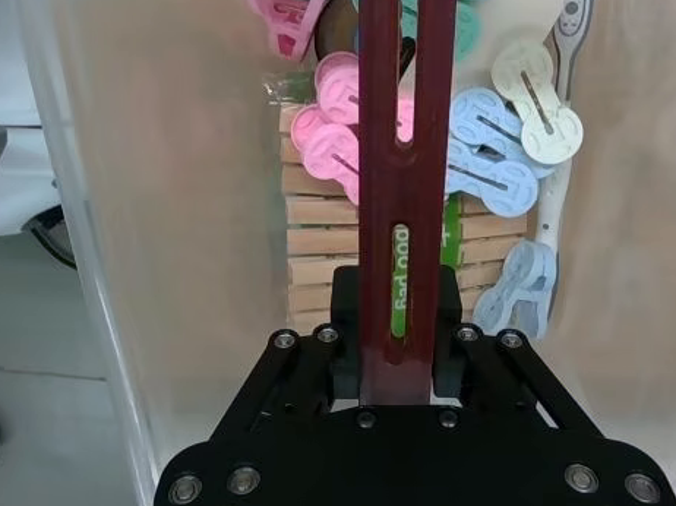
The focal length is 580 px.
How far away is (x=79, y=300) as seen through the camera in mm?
964

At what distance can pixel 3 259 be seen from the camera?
0.945 meters

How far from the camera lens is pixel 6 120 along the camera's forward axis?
47.2 cm

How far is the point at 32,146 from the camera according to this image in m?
0.489

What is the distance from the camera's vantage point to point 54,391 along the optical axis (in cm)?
103.7

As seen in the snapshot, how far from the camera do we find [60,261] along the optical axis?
3.044ft

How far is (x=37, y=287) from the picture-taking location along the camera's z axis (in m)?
0.960

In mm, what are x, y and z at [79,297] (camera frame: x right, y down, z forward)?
(-427, 73, 962)

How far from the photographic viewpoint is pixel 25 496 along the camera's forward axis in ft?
3.712

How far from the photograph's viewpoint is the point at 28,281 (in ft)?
3.140
